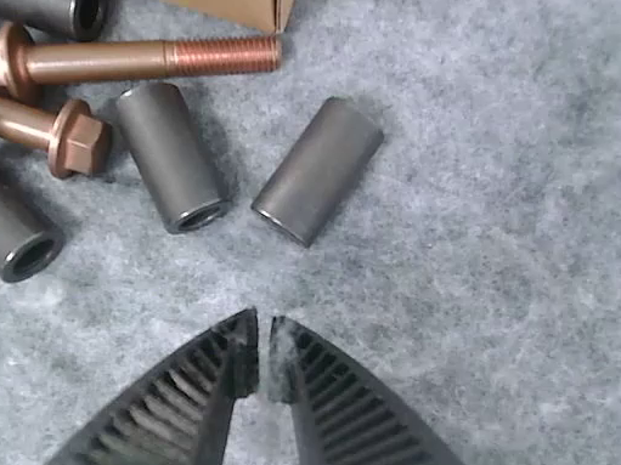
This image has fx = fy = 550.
**What's the camera depth reading for the surface at column 315, row 39 (inches)?**
6.0 inches

**Camera distance of the bolt near column 139, row 58 (inches)?**
5.6 inches

**What's the camera's distance to the surface at column 397, row 1 (inches)?**
6.0 inches

**So how far away from us is the surface at column 69, row 362 in this picture (inches)?**
5.5 inches

**depth of the surface at column 491, row 216
I need it in inches.**
5.6 inches

